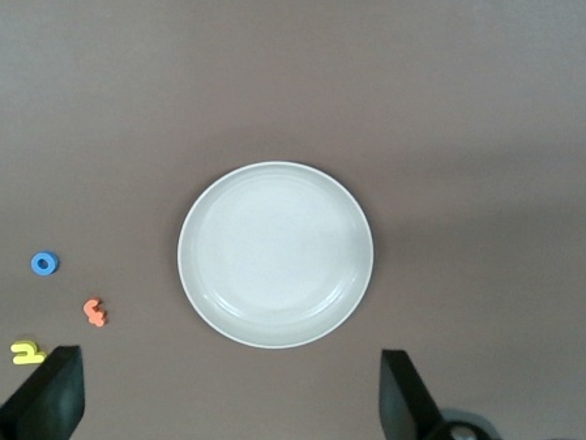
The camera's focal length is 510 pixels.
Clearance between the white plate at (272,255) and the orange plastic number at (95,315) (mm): 96 millimetres
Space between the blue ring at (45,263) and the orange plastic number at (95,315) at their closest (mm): 47 millimetres
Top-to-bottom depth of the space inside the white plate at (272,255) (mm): 21 millimetres
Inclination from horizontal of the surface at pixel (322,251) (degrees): 2 degrees
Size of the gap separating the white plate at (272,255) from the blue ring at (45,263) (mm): 130 millimetres
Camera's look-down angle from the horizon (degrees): 74 degrees
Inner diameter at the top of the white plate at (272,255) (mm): 188 millimetres
